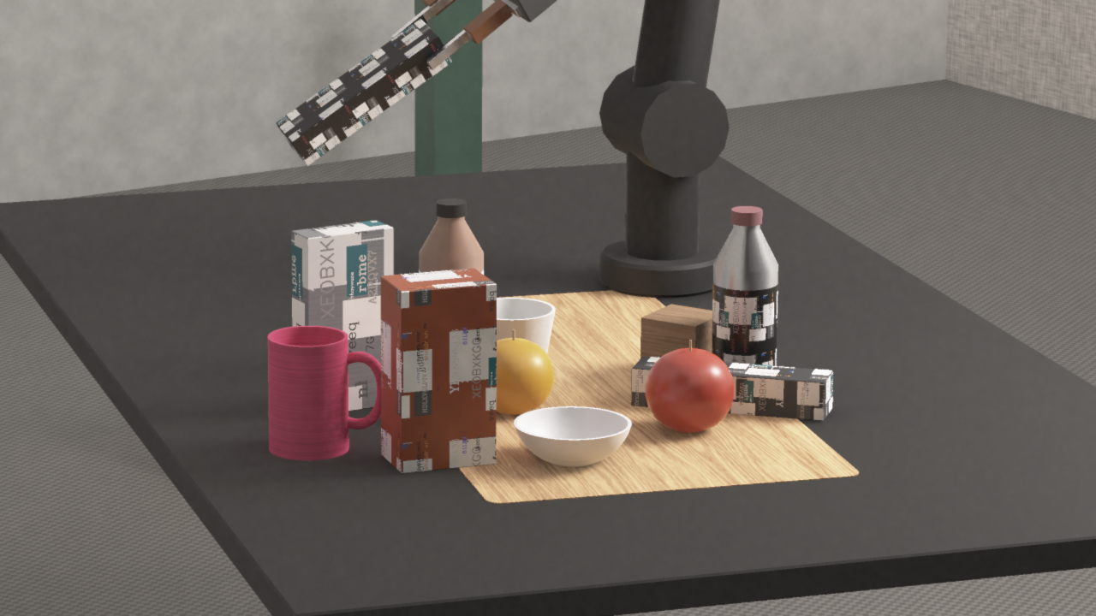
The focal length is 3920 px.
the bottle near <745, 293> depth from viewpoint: 379 centimetres
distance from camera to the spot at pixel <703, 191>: 467 centimetres
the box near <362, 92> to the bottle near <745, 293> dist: 49 centimetres
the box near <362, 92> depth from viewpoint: 402 centimetres
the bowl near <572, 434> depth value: 365 centimetres
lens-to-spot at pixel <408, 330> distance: 353 centimetres
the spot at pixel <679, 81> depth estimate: 414 centimetres
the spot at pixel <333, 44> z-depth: 774 centimetres
